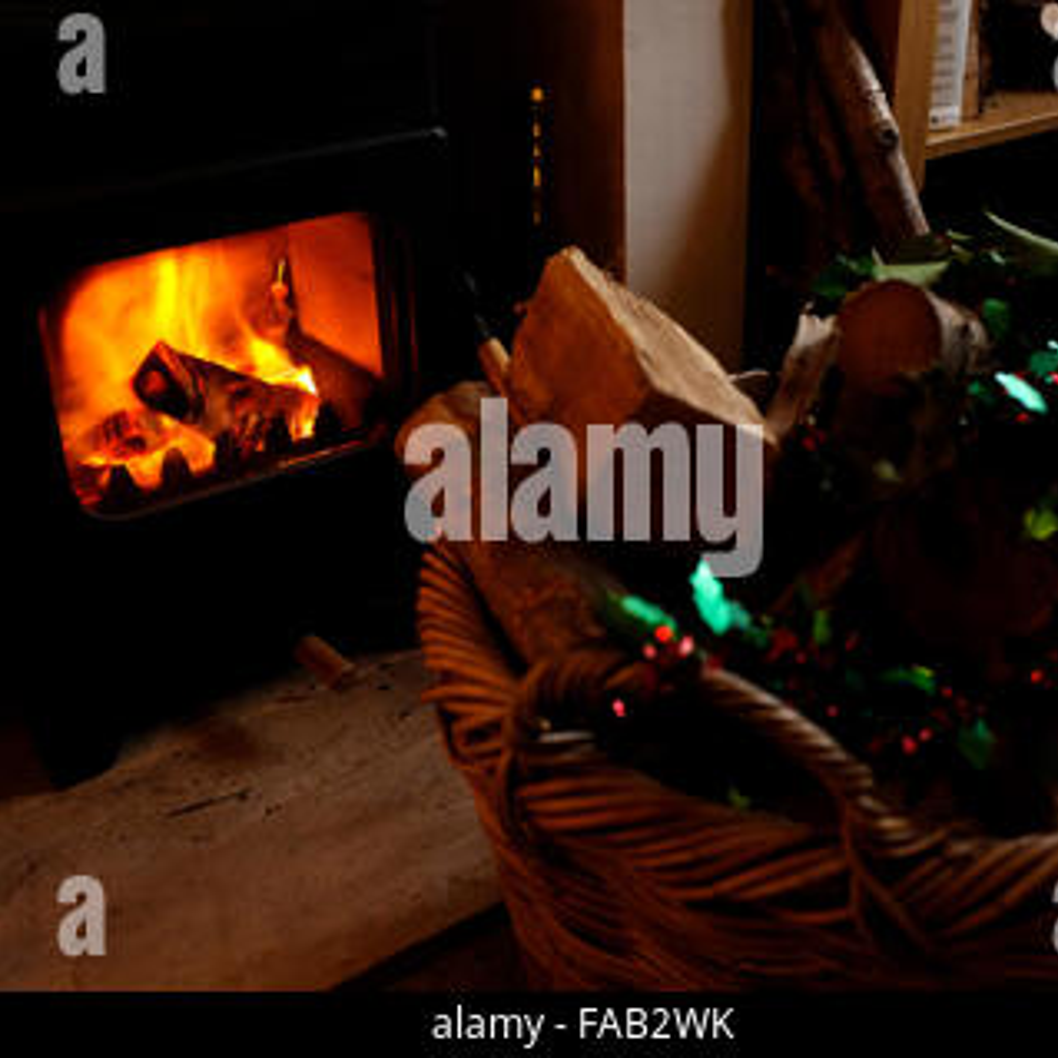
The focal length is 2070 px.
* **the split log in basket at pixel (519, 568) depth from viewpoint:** 1.5 m
